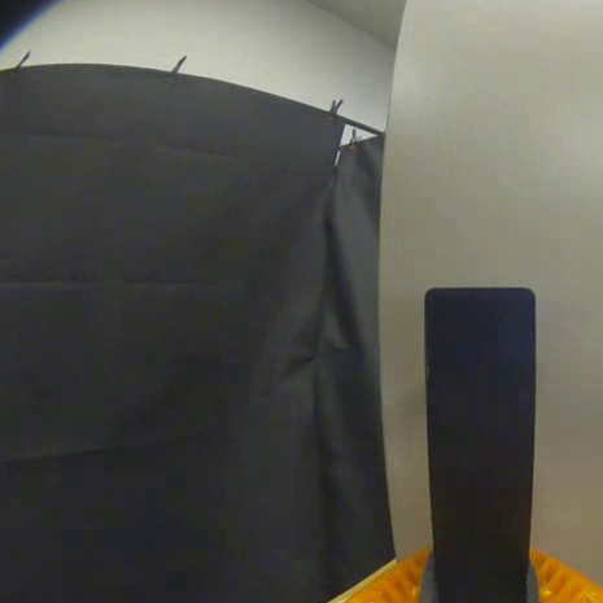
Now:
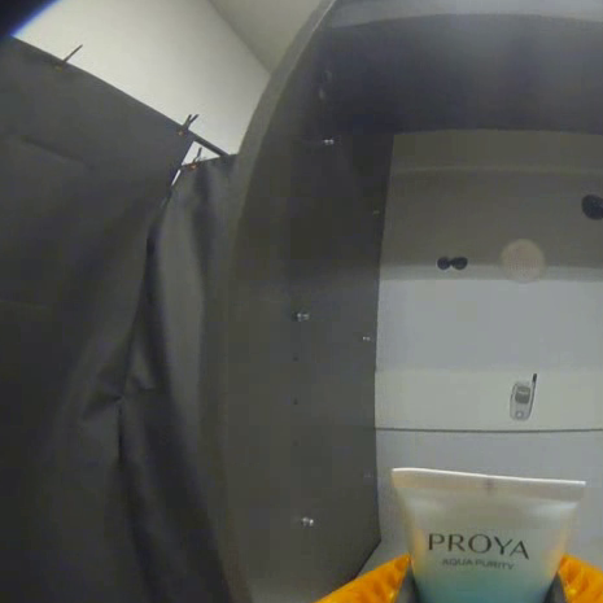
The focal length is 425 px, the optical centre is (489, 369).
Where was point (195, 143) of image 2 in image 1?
[346, 125]
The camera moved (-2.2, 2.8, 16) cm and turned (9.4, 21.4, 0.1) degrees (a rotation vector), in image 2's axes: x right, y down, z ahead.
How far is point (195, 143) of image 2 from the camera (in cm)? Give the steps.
Match in image 1: (346, 125)
Lens distortion: too large to triangulate
Depth by eye: about 83.8 cm
